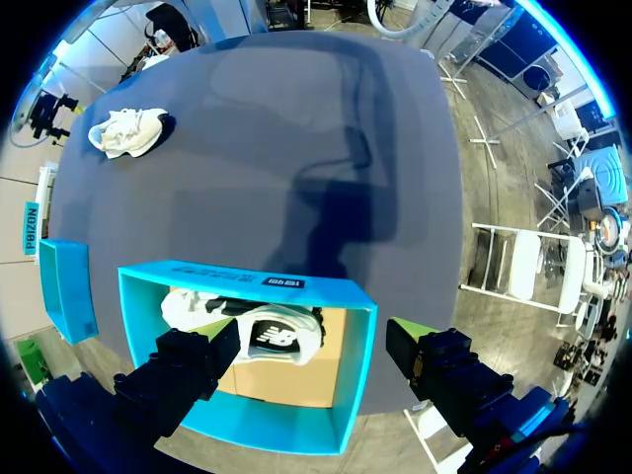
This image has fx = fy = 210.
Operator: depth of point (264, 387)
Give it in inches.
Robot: 13.7
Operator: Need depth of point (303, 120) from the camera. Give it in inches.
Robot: 13.9
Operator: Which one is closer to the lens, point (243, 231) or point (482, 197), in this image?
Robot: point (243, 231)
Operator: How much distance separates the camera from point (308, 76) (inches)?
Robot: 13.9
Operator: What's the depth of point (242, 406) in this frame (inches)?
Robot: 12.4
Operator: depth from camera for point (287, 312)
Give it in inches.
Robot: 10.9
